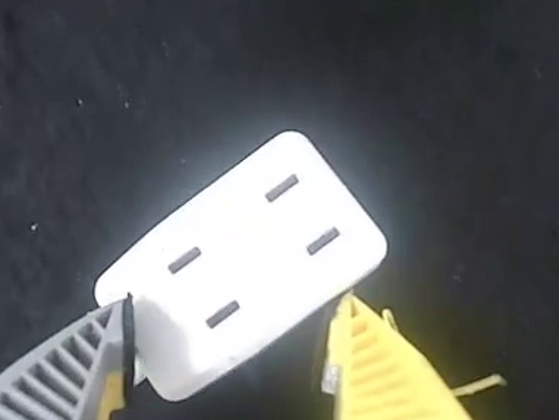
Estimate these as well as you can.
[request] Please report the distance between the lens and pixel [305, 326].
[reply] 146 millimeters
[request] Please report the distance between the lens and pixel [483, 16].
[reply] 162 millimeters
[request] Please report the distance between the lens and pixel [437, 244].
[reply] 153 millimeters
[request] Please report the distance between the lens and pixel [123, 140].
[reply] 150 millimeters
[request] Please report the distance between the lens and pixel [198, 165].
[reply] 150 millimeters
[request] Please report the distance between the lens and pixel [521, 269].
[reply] 153 millimeters
